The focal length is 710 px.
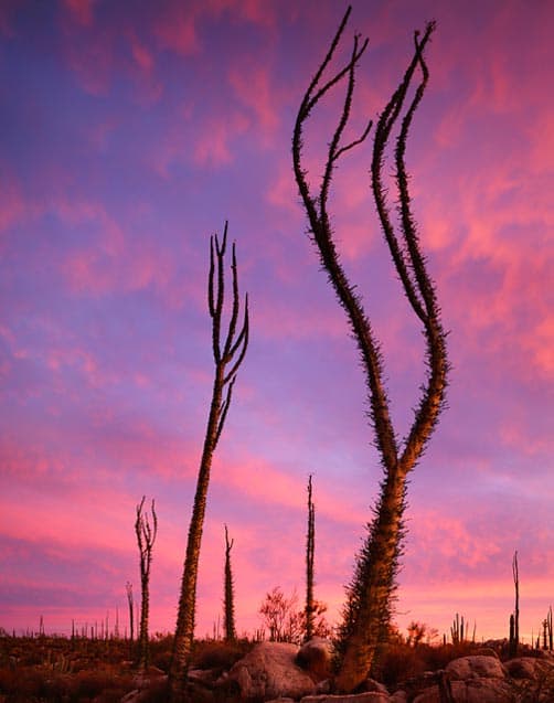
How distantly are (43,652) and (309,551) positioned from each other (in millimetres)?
15374

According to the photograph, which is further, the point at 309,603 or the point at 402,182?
the point at 309,603

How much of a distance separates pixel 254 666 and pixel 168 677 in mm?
1982

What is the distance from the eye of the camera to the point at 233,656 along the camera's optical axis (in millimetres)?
18547

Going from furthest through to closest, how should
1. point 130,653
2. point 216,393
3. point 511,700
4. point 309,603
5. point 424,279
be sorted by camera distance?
point 130,653 → point 309,603 → point 216,393 → point 424,279 → point 511,700

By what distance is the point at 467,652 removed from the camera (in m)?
16.6

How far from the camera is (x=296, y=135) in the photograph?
15.2 meters

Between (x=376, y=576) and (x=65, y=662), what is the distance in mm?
20326

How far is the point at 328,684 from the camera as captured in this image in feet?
41.6

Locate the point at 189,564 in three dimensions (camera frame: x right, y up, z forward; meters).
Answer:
(-1.99, -4.84, 16.14)

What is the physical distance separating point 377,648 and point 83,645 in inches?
1260

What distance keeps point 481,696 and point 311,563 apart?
62.3 feet

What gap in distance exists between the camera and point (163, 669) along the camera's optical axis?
1026 inches

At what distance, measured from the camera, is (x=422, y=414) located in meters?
12.8

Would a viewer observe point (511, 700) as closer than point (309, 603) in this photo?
Yes

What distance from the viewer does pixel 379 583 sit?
12.0 meters

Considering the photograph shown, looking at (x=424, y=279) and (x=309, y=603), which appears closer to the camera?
(x=424, y=279)

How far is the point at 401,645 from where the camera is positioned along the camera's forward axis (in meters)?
19.0

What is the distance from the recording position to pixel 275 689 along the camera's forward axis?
48.1ft

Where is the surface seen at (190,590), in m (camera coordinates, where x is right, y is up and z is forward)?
(-1.96, -5.41, 16.05)

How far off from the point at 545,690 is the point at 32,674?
16049 millimetres

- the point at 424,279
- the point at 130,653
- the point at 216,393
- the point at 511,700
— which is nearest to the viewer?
the point at 511,700

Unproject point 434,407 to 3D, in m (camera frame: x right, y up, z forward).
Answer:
(2.83, -1.01, 12.77)
